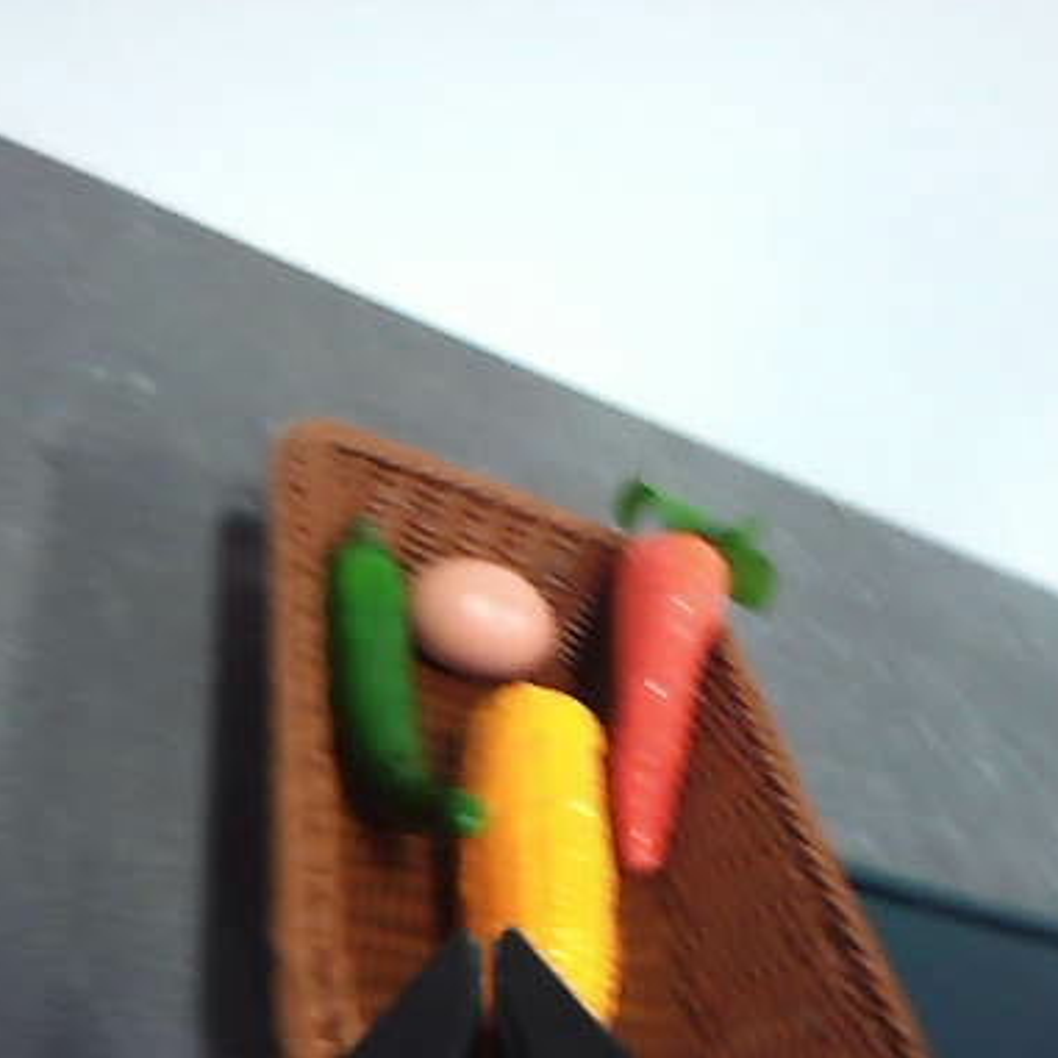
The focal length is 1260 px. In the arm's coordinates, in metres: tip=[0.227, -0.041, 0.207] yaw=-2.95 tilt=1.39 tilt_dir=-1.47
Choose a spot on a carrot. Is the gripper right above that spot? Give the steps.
Carrot: at (656, 687)
Where the gripper would land: below the image
Gap right in the image ≈ 0.128 m
Gap up in the image ≈ 0.301 m
Image right, in the arm's axes = (cos(yaw), sin(yaw)) = (cos(-2.95), sin(-2.95)) = (-0.982, -0.190)
Image up, in the arm's axes = (-sin(yaw), cos(yaw)) = (0.190, -0.982)
Move = gap right × image right + gap up × image up = 0.128 × (-0.982, -0.190) + 0.301 × (0.190, -0.982) = (-0.069, -0.320) m
Target = tip + move = (0.227, -0.041) + (-0.069, -0.320) = (0.158, -0.361) m
Length of the move = √((-0.069)² + (-0.320)²) = 0.327 m
Lined up (within 0.02 m)? 0.327 ≥ 0.02, so no
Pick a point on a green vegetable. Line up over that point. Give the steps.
Green vegetable: at (379, 687)
Where the gripper would land: below the image
Gap right in the image ≈ 0.026 m
Gap up in the image ≈ 0.255 m
Image right, in the arm's axes = (cos(yaw), sin(yaw)) = (cos(-2.95), sin(-2.95)) = (-0.982, -0.190)
Image up, in the arm's axes = (-sin(yaw), cos(yaw)) = (0.190, -0.982)
Move = gap right × image right + gap up × image up = 0.026 × (-0.982, -0.190) + 0.255 × (0.190, -0.982) = (0.023, -0.255) m
Target = tip + move = (0.227, -0.041) + (0.023, -0.255) = (0.250, -0.296) m
Length of the move = √(0.023² + (-0.255)²) = 0.256 m
Lined up already (within 0.02 m)? 0.256 ≥ 0.02, so no
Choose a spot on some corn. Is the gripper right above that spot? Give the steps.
Corn: at (537, 840)
Where the gripper would land: below the image
Gap right in the image ≈ 0.076 m
Gap up in the image ≈ 0.191 m
Image right, in the arm's axes = (cos(yaw), sin(yaw)) = (cos(-2.95), sin(-2.95)) = (-0.982, -0.190)
Image up, in the arm's axes = (-sin(yaw), cos(yaw)) = (0.190, -0.982)
Move = gap right × image right + gap up × image up = 0.076 × (-0.982, -0.190) + 0.191 × (0.190, -0.982) = (-0.038, -0.202) m
Target = tip + move = (0.227, -0.041) + (-0.038, -0.202) = (0.189, -0.243) m
Length of the move = √((-0.038)² + (-0.202)²) = 0.206 m
Lined up (within 0.02 m)? 0.206 ≥ 0.02, so no
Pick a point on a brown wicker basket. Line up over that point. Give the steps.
Brown wicker basket: at (803, 1034)
Where the gripper would land: below the image
Gap right in the image ≈ 0.176 m
Gap up in the image ≈ 0.176 m
Image right, in the arm's axes = (cos(yaw), sin(yaw)) = (cos(-2.95), sin(-2.95)) = (-0.982, -0.190)
Image up, in the arm's axes = (-sin(yaw), cos(yaw)) = (0.190, -0.982)
Move = gap right × image right + gap up × image up = 0.176 × (-0.982, -0.190) + 0.176 × (0.190, -0.982) = (-0.139, -0.206) m
Target = tip + move = (0.227, -0.041) + (-0.139, -0.206) = (0.088, -0.247) m
Length of the move = √((-0.139)² + (-0.206)²) = 0.249 m
Lined up already (within 0.02 m)? 0.249 ≥ 0.02, so no
